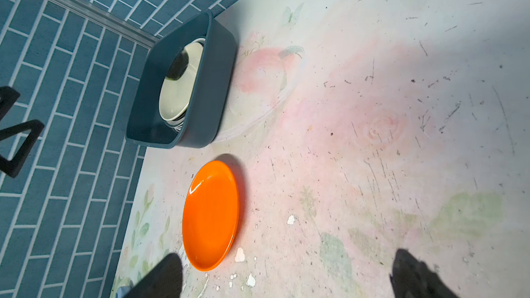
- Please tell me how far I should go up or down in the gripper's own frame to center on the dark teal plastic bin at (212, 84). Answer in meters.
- Down by 0.03 meters.
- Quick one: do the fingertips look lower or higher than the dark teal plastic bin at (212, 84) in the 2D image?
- Lower.
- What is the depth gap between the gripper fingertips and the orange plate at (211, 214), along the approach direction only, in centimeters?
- 22 centimeters.
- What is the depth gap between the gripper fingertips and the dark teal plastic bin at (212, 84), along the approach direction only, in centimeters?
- 33 centimeters.
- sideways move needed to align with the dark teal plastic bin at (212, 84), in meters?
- Left by 0.12 meters.
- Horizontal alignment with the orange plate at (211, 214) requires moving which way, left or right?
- Left.
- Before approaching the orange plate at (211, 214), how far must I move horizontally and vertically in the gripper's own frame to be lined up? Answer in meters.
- Left by 0.11 meters, down by 0.20 meters.
